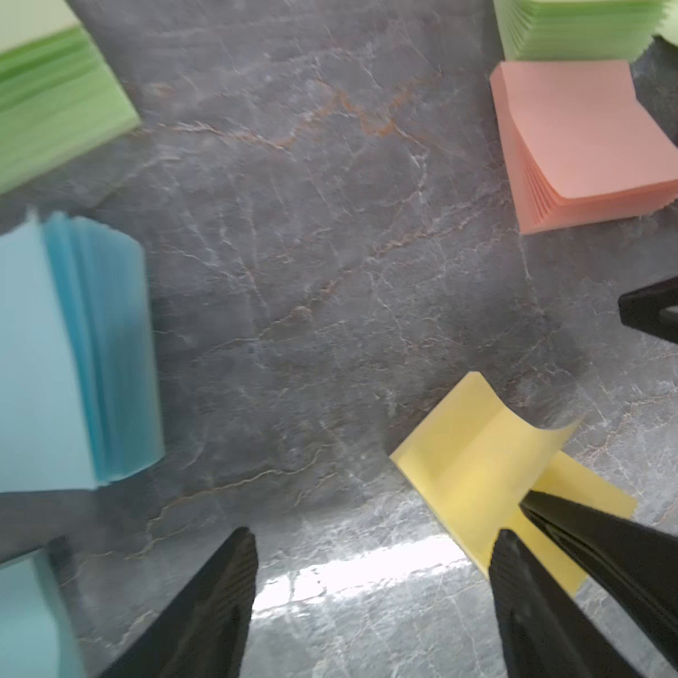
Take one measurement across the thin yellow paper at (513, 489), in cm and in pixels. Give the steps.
True size ~ 6.9 cm
Opposite edges: (460, 545), (577, 424)
Size in the image = sqrt((577 - 460)**2 + (545 - 424)**2) = 168 px
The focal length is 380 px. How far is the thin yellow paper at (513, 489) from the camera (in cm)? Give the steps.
Depth = focal length * true size / size in the image = 380 * 6.9 / 168 = 15.6 cm
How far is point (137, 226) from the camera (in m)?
0.15
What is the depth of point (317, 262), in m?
0.16
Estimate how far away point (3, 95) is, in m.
0.12
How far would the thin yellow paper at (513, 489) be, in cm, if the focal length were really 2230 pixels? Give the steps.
Depth = focal length * true size / size in the image = 2230 * 6.9 / 168 = 91.6 cm
